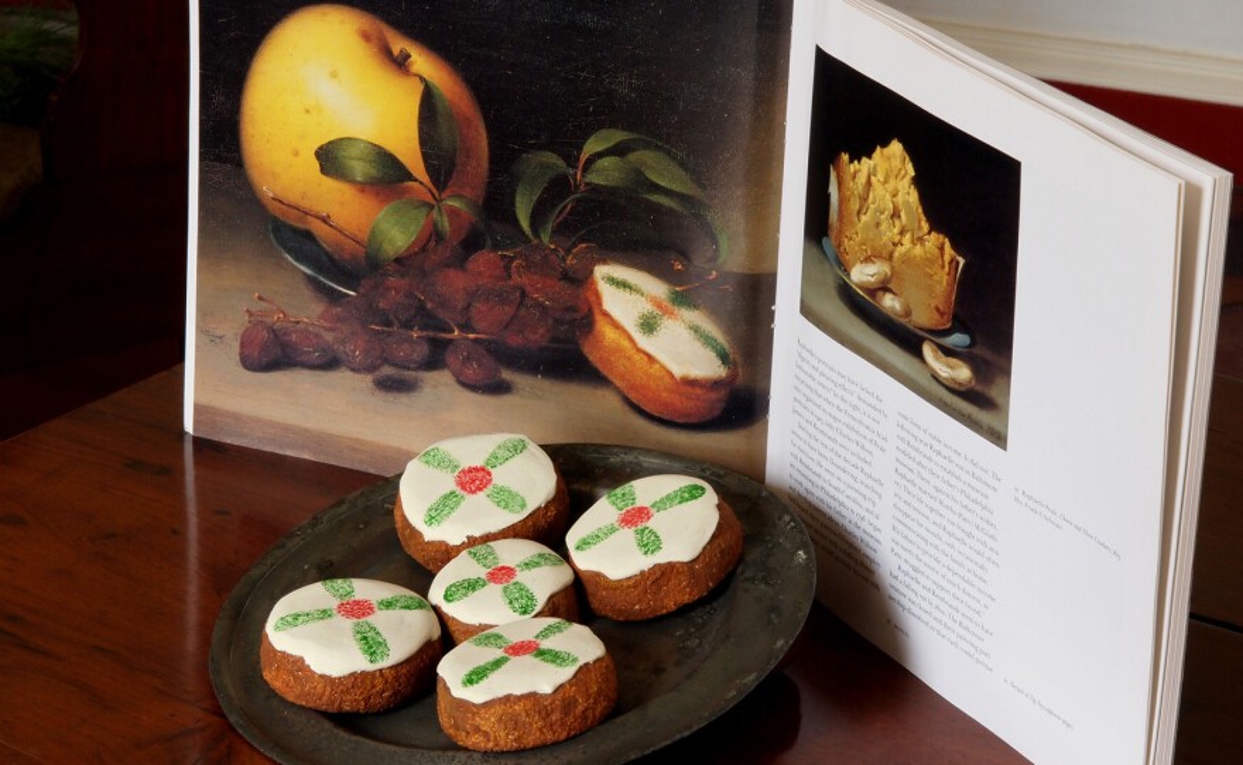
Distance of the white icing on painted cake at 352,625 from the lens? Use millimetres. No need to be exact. 682
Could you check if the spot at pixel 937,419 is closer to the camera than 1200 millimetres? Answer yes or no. yes
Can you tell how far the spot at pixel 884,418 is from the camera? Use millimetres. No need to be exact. 704
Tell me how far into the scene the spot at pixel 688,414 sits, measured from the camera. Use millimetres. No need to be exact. 784
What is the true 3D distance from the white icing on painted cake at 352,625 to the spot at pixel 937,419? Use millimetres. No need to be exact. 205
